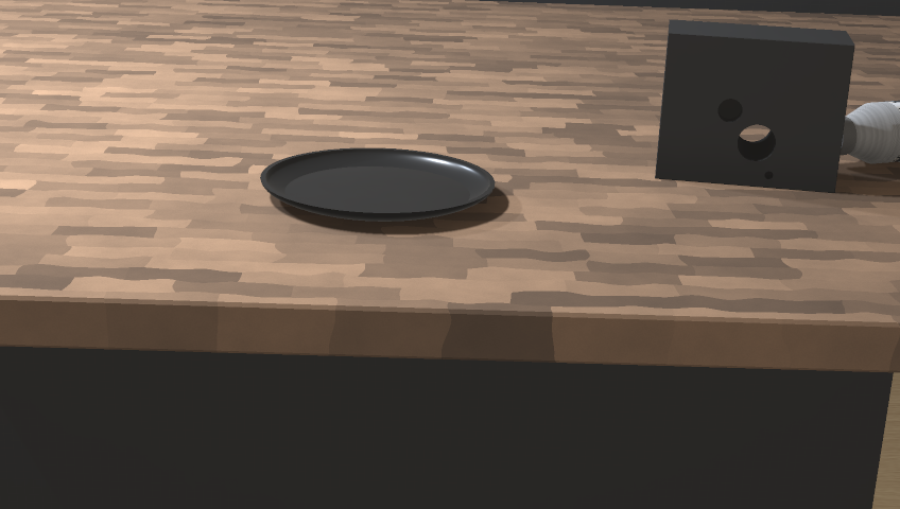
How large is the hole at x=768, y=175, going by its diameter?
approx. 0.6 centimetres
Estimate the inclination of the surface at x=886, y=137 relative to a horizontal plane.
approx. 84 deg
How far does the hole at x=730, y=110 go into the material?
approx. 1.2 centimetres
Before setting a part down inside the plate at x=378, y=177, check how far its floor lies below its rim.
approx. 1.0 centimetres
